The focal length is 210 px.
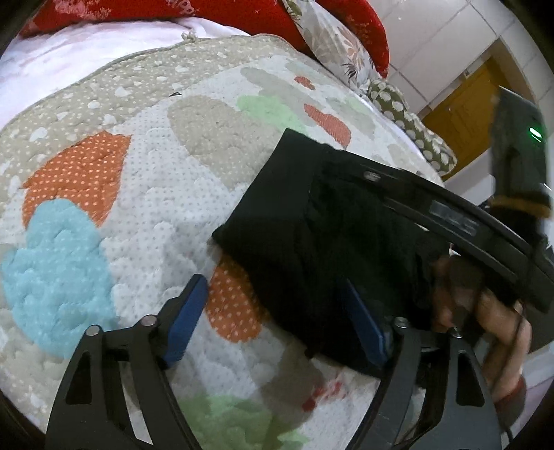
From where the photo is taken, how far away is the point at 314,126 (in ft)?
0.87

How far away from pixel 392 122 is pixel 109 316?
2.557 feet

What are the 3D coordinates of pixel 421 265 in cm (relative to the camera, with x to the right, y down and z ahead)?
(15.8, 4.2, 18.7)

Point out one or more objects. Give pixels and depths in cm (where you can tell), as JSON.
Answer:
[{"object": "heart-patterned quilt", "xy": [145, 193], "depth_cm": 11.6}, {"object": "yellow door", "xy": [460, 107]}]

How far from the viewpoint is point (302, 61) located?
1.419 ft

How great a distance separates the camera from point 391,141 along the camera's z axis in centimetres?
42.5

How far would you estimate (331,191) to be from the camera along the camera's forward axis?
5.57 inches

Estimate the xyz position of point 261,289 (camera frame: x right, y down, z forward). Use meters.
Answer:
(-0.007, 0.036, 0.118)

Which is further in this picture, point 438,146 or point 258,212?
point 438,146

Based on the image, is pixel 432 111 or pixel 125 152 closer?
pixel 125 152

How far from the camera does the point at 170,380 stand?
78 mm

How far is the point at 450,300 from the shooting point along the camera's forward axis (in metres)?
0.10

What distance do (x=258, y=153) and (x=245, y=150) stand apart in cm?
1.2

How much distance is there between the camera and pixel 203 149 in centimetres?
15.6

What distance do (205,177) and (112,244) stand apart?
0.08 meters

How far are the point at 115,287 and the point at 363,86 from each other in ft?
2.64

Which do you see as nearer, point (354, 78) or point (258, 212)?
point (258, 212)

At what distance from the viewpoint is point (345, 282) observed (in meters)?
0.11
